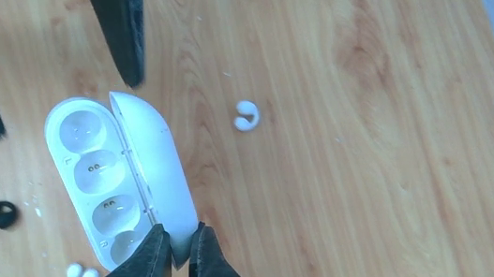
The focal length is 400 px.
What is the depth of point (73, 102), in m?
0.128
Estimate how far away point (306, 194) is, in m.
0.381
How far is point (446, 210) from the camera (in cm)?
38.9
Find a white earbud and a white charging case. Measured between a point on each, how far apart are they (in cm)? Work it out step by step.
White earbud: at (245, 107), depth ≈ 38.1 cm
White charging case: at (110, 146), depth ≈ 13.3 cm
Difference in the image plane ≈ 9.9 cm
Depth difference = 38.1 - 13.3 = 24.8 cm
Distance = √(difference in the image plane² + depth difference²) = √(9.9² + 24.8²) = 26.7 cm
